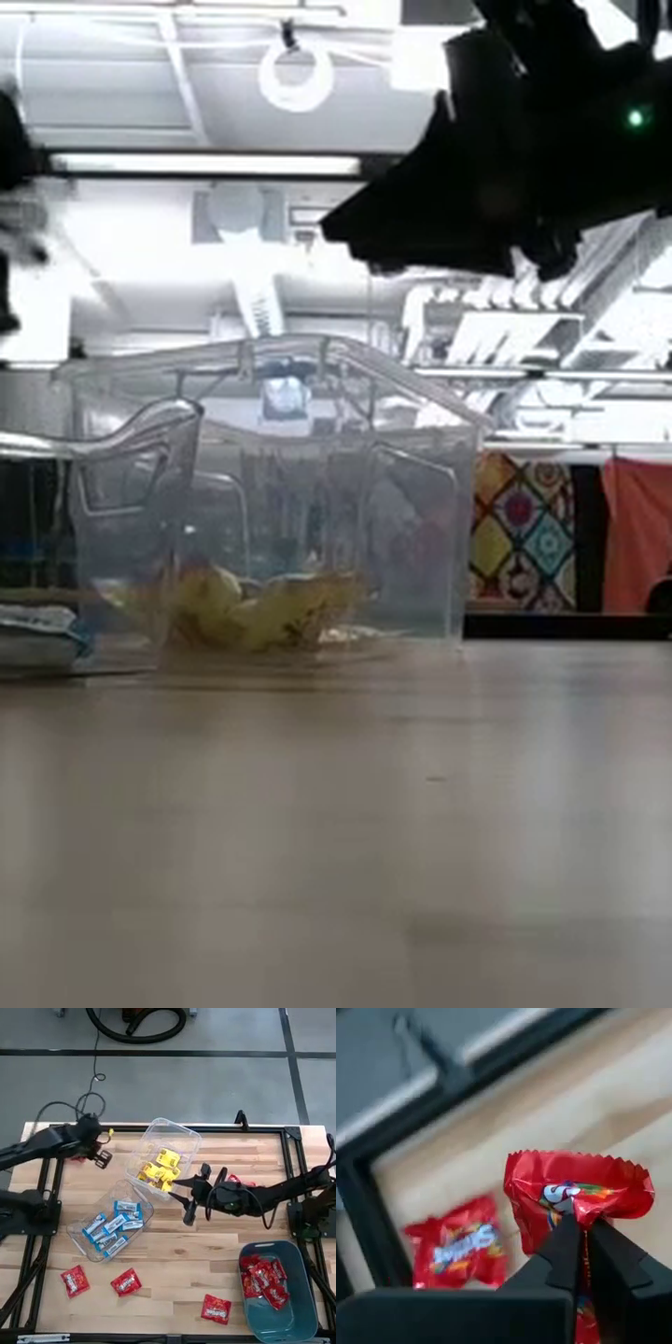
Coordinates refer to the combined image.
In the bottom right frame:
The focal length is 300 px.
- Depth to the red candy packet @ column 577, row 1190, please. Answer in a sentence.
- It's roughly 9.8 cm from the lens.
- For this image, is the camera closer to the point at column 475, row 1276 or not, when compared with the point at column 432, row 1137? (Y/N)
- Y
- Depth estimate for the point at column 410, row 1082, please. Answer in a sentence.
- That's 25.9 cm.
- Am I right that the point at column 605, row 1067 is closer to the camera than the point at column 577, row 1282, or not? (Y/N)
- N
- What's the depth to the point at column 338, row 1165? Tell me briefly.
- Approximately 26.3 cm.
